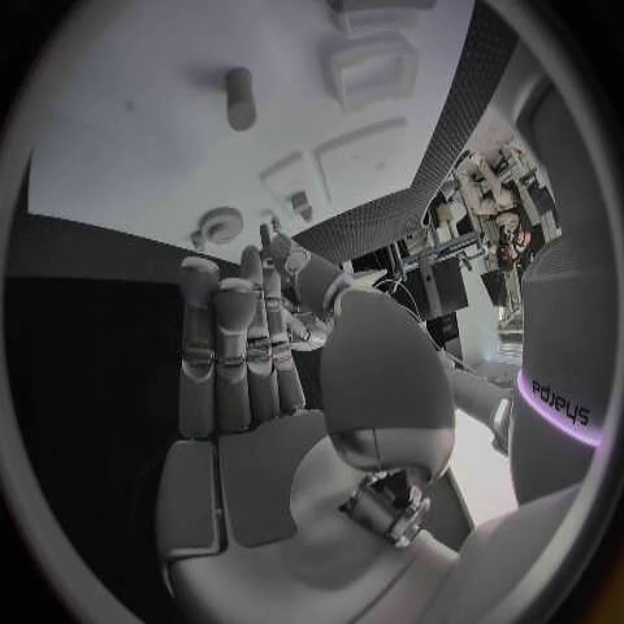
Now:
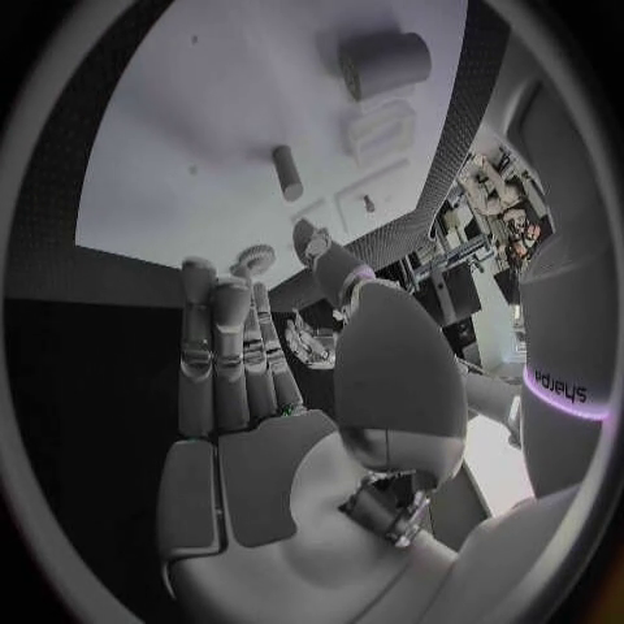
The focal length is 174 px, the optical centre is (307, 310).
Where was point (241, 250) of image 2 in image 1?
[201, 213]
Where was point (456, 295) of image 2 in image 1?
[444, 289]
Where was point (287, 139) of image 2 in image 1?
[250, 64]
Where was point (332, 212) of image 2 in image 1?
[311, 174]
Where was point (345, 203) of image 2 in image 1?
[327, 162]
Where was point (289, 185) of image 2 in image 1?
[235, 103]
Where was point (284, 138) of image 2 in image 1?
[245, 62]
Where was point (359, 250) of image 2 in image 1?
[345, 226]
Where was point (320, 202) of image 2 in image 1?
[296, 156]
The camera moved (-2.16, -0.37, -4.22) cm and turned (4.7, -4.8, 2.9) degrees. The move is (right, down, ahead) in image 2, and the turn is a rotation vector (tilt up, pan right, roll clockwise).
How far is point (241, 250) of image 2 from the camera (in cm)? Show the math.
Match in image 1: (201, 213)
Lens distortion: too large to triangulate
Depth ≈ 23.8 cm
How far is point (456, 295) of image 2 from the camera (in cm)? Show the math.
Match in image 1: (444, 289)
Lens distortion: too large to triangulate
Depth ≈ 97.0 cm
